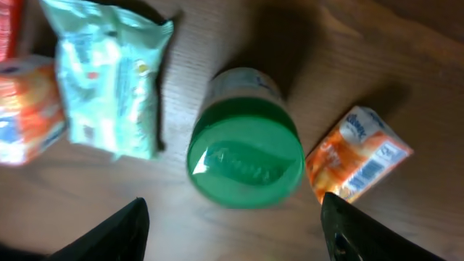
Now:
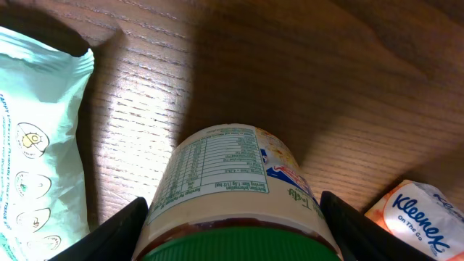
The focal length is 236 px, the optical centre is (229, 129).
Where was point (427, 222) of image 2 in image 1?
[359, 125]
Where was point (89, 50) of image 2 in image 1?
[168, 22]
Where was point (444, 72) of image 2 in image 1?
[374, 34]
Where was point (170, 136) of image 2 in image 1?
[206, 75]
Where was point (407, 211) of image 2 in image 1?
[351, 121]
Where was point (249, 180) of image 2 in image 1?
[249, 85]
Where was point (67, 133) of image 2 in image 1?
[157, 67]
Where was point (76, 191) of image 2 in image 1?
[153, 107]
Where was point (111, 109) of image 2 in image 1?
[172, 58]
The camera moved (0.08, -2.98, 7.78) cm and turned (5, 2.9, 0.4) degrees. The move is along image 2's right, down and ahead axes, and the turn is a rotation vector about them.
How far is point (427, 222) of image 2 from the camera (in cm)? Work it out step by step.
Same point in image 1: (359, 125)
Lens distortion: small
With the camera's turn undone = (359, 125) rotated by (-5, -2.9, -0.4) degrees = (344, 145)
Disparity in x = 344 - 427 = -83 px
Pixels from centre = 344 - 229 = 115 px
Depth = (focal length * move right - pixels from centre * move ahead) / disparity = (236 * 0.08 - 115 * 7.78) / (-83) = (18.88 - 894.7) / (-83) = -875.82 / (-83) = 10.6 cm
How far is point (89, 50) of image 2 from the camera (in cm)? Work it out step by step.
Same point in image 1: (168, 22)
Lens distortion: small
With the camera's turn undone = (168, 22) rotated by (-5, -2.9, -0.4) degrees = (157, 45)
Disparity in x = 157 - 89 = 68 px
Pixels from centre = 157 - 229 = -72 px
Depth = (focal length * move right - pixels from centre * move ahead) / disparity = (236 * 0.08 - (-72) * 7.78) / 68 = (18.88 - (-560.16)) / 68 = 579.04 / 68 = 8.5 cm
